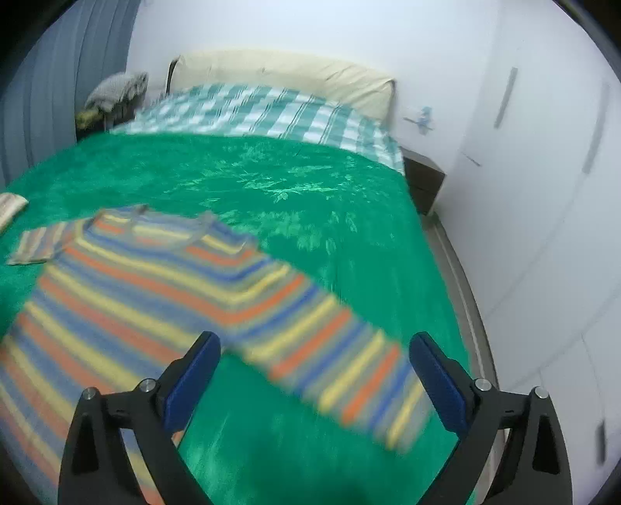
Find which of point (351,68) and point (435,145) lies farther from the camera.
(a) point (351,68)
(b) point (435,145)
(b)
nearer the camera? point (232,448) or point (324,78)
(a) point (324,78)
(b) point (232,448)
(b)
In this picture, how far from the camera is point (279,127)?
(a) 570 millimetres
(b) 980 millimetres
(b)
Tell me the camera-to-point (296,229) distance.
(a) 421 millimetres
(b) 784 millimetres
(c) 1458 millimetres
(a)
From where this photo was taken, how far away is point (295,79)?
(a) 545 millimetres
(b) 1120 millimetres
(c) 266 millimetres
(b)
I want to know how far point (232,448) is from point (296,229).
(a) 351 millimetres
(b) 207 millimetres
(a)
